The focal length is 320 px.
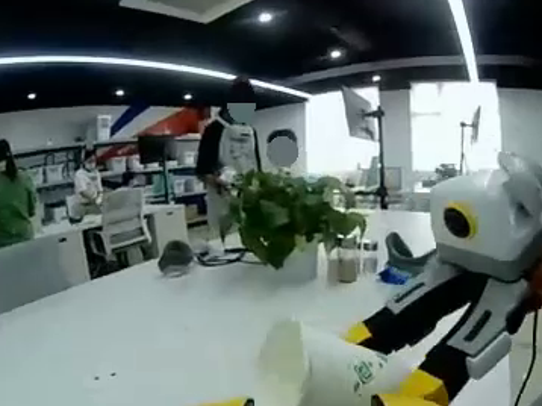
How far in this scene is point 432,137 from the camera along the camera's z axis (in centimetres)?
521.0

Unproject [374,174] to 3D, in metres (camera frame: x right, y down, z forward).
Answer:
(0.808, -0.234, 2.424)

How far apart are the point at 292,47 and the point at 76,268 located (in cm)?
412.8

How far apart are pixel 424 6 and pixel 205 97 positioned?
15.395 ft

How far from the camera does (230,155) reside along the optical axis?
1814 mm

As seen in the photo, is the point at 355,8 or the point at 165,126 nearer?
the point at 355,8

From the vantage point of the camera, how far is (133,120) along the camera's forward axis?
5702 millimetres

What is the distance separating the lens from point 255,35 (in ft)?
13.133

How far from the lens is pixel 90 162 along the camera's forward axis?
157.32 inches

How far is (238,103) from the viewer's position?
1851 mm

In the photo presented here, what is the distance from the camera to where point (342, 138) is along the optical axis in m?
5.888

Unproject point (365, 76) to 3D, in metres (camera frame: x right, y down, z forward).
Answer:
(1.723, -2.472, 5.608)

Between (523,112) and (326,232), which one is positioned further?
(523,112)

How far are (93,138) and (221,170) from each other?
4401mm

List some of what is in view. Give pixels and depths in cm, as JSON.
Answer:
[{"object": "white table", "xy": [76, 385], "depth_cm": 41.9}]

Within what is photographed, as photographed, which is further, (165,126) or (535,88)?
(165,126)

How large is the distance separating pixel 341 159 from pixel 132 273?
5266 millimetres

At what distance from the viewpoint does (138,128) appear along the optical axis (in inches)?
227.88
